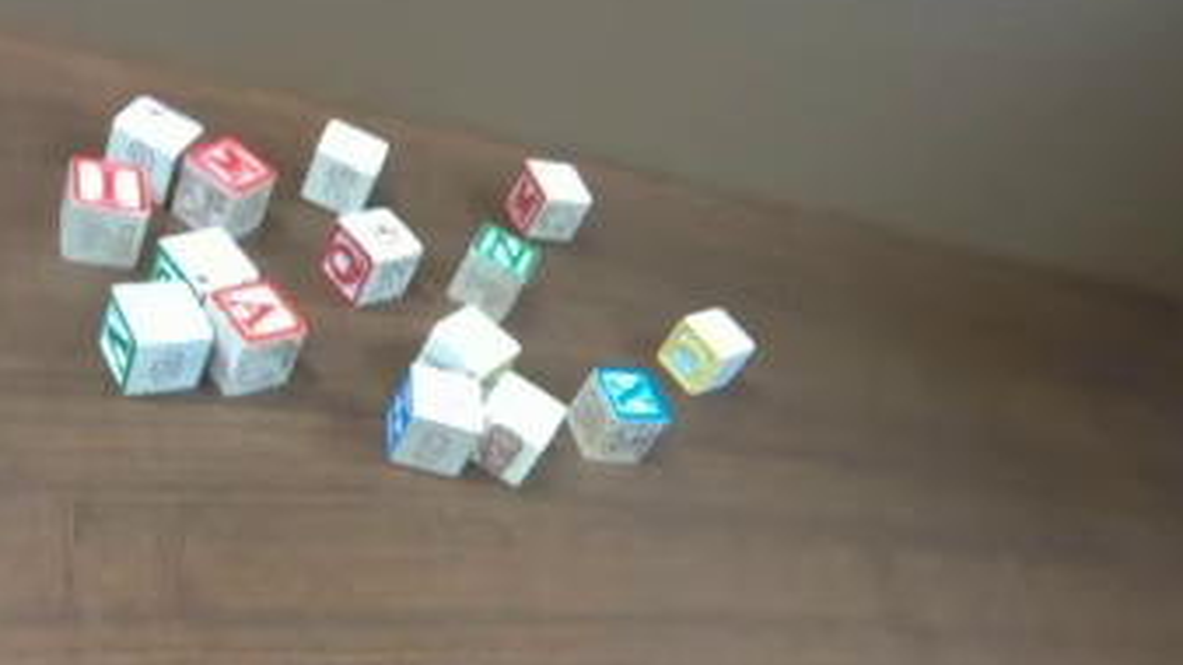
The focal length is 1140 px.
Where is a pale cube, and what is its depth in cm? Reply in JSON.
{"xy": [439, 400], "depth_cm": 44.9}
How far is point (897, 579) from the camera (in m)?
0.55
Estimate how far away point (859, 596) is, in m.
0.53
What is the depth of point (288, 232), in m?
0.53
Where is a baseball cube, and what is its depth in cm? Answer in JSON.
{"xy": [159, 337], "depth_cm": 41.2}
